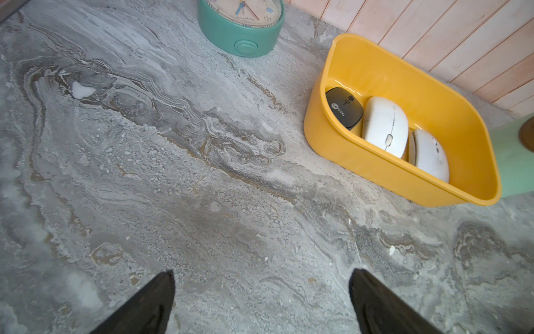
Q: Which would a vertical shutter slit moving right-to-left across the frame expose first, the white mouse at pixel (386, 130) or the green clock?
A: The white mouse.
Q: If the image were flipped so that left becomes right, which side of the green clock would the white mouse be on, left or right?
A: Left.
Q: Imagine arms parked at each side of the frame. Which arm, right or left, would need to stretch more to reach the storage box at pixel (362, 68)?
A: Left.
